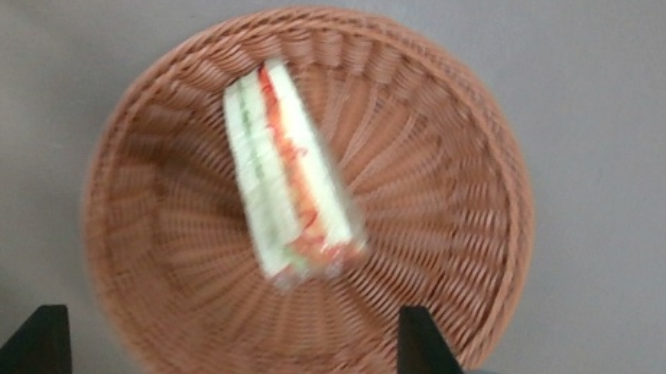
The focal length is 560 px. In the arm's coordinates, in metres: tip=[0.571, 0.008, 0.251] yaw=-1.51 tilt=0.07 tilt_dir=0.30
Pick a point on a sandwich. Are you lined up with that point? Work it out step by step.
Sandwich: at (288, 174)
Where the gripper would land: (260, 205)
Gap right in the picture ≈ 0.016 m
Gap up in the picture ≈ 0.016 m
Picture right, in the arm's axes = (cos(yaw), sin(yaw)) = (cos(-1.51), sin(-1.51)) = (0.061, -0.998)
Picture up, in the arm's axes = (-sin(yaw), cos(yaw)) = (0.998, 0.061)
Move = gap right · picture right + gap up · picture up = 0.016 · (0.061, -0.998) + 0.016 · (0.998, 0.061) = (0.017, -0.015) m
Target = tip + move = (0.571, 0.008) + (0.017, -0.015) = (0.588, -0.007) m
Length of the move = √(0.017² + (-0.015)²) = 0.023 m
Lined up (within 0.02 m)? 0.023 ≥ 0.02, so no
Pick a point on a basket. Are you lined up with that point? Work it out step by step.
Basket: at (421, 215)
Where the gripper would land: (260, 205)
Gap right in the picture ≈ 0.110 m
Gap up in the picture ≈ -0.030 m
Picture right, in the arm's axes = (cos(yaw), sin(yaw)) = (cos(-1.51), sin(-1.51)) = (0.061, -0.998)
Picture up, in the arm's axes = (-sin(yaw), cos(yaw)) = (0.998, 0.061)
Move = gap right · picture right + gap up · picture up = 0.110 · (0.061, -0.998) + (-0.030) · (0.998, 0.061) = (-0.023, -0.112) m
Target = tip + move = (0.571, 0.008) + (-0.023, -0.112) = (0.548, -0.104) m
Length of the move = √((-0.023)² + (-0.112)²) = 0.114 m
Lined up (within 0.02 m)? 0.114 ≥ 0.02, so no
